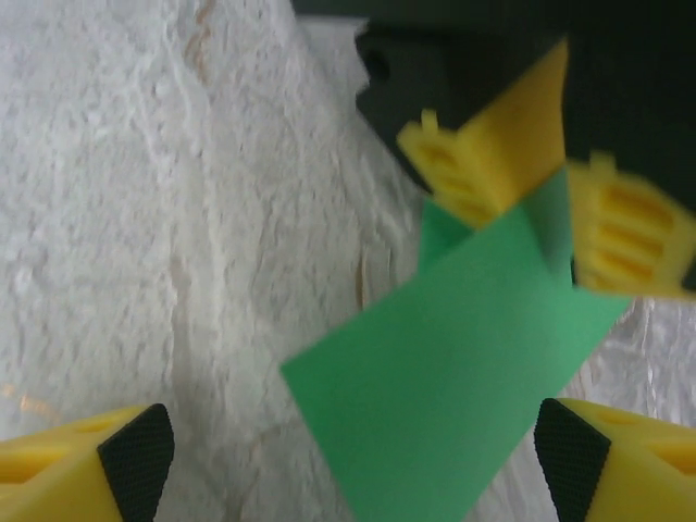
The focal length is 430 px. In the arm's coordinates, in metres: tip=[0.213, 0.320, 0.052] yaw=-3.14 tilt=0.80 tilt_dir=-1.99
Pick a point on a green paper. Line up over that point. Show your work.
Green paper: at (419, 396)
Where the gripper would land: (353, 422)
Gap right in the image ≈ 0.020 m
Gap up in the image ≈ 0.005 m
Image right, in the arm's axes = (cos(yaw), sin(yaw)) = (cos(-3.14), sin(-3.14)) = (-1.000, -0.002)
Image up, in the arm's axes = (-sin(yaw), cos(yaw)) = (0.002, -1.000)
Move = gap right × image right + gap up × image up = 0.020 × (-1.000, -0.002) + 0.005 × (0.002, -1.000) = (-0.020, -0.005) m
Target = tip + move = (0.213, 0.320) + (-0.020, -0.005) = (0.193, 0.315) m
Length of the move = √((-0.020)² + (-0.005)²) = 0.021 m
Lined up before moving (within 0.02 m)? 0.021 ≥ 0.02, so no
